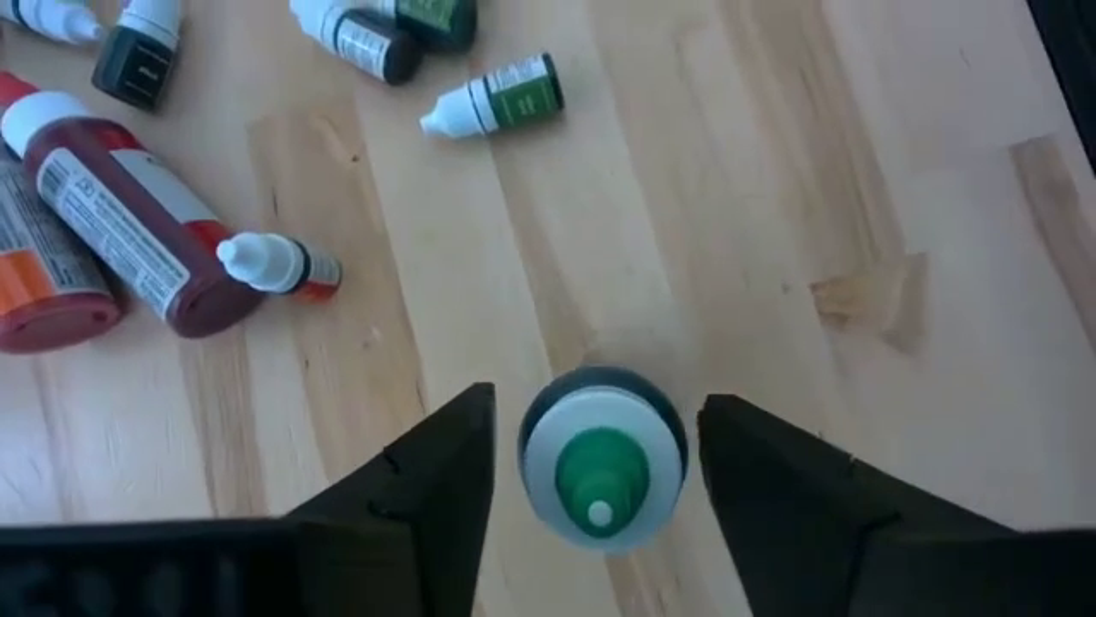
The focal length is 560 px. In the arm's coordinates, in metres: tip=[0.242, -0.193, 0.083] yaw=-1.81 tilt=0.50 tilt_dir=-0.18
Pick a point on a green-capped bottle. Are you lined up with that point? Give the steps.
Green-capped bottle: at (598, 472)
Where the gripper would land: (603, 410)
Error right in the image ≈ -0.002 m
Error up in the image ≈ -0.009 m
Image right, in the arm's axes = (cos(yaw), sin(yaw)) = (cos(-1.81), sin(-1.81)) = (-0.237, -0.972)
Image up, in the arm's axes = (-sin(yaw), cos(yaw)) = (0.972, -0.237)
Move = error right · image right + error up · image up = -0.002 · (-0.237, -0.972) + (-0.009) · (0.972, -0.237) = (-0.008, 0.004) m
New position = tip + move = (0.242, -0.193) + (-0.008, 0.004) = (0.234, -0.189) m
Length of the move = √((-0.008)² + 0.004²) = 0.009 m
Lined up (within 0.02 m)? 0.009 < 0.02, so yes
